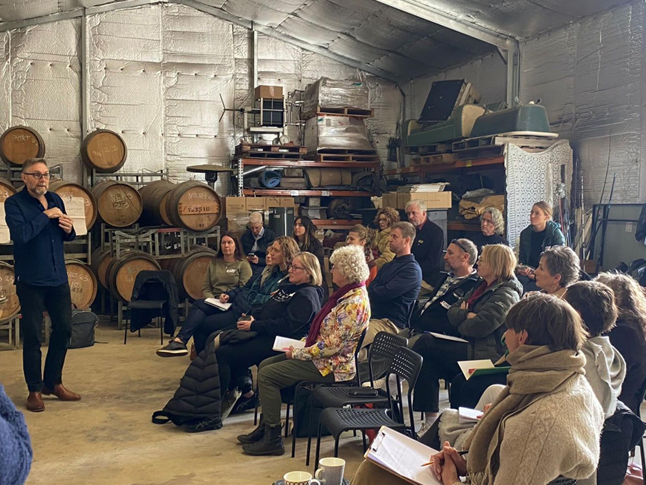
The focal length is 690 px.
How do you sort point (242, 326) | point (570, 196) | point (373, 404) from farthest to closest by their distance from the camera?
point (570, 196) > point (242, 326) > point (373, 404)

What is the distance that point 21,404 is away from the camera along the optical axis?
5.27 m

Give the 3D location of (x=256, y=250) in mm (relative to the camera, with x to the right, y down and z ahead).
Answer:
(-745, 95, 7784)

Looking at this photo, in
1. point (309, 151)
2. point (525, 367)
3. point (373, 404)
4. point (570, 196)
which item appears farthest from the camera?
point (309, 151)

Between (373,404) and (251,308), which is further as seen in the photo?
(251,308)

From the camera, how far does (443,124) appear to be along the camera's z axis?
9077 millimetres

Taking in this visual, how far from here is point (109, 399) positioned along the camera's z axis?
546cm

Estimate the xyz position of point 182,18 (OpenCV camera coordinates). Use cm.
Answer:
(-209, -333, 1031)

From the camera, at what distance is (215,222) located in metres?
8.97

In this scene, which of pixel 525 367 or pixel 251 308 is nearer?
pixel 525 367

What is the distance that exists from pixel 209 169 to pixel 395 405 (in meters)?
5.89

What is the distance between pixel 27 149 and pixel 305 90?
14.1 feet

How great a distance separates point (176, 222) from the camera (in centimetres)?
875

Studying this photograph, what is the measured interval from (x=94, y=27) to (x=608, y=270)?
7.50 metres

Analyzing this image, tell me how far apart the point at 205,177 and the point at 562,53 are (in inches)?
208

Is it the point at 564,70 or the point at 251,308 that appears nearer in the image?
the point at 251,308

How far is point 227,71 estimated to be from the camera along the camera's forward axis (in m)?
10.6

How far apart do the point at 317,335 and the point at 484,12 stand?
5585 mm

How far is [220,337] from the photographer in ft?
16.4

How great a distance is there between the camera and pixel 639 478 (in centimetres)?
381

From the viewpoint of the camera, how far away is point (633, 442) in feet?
8.68

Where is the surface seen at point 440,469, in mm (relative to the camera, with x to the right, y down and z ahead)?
(394, 766, 2346)

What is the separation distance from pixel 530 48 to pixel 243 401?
586 centimetres
